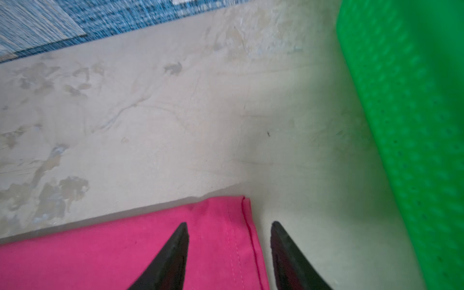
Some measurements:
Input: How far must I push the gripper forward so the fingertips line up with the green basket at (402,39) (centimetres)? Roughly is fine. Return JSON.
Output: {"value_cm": 4}
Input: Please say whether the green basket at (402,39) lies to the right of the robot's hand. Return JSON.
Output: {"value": true}
